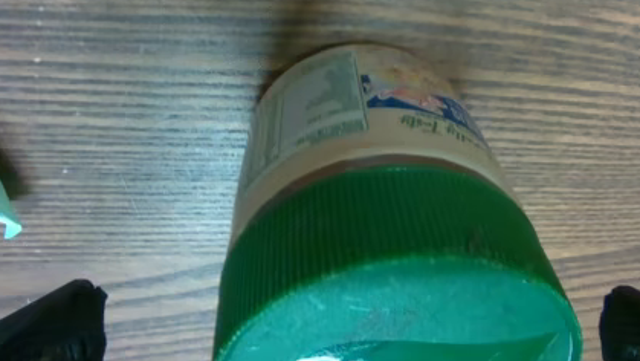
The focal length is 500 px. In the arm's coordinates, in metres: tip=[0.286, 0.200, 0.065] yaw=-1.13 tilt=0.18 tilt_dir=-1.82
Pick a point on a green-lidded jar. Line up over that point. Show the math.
Green-lidded jar: at (394, 305)
Spot straight below the gripper: (364, 309)
Offset right in the image ≈ 0.003 m
Offset up in the image ≈ 0.018 m
Image right, in the arm's axes = (cos(yaw), sin(yaw)) = (cos(-1.13), sin(-1.13)) = (0.427, -0.904)
Image up, in the arm's axes = (-sin(yaw), cos(yaw)) = (0.904, 0.427)
Move = offset right × image right + offset up × image up = 0.003 × (0.427, -0.904) + 0.018 × (0.904, 0.427) = (0.018, 0.005) m
Target = tip + move = (0.286, 0.200) + (0.018, 0.005) = (0.304, 0.205) m
Length of the move = √(0.018² + 0.005²) = 0.019 m
Lined up already (within 0.02 m)? 0.019 < 0.02, so yes
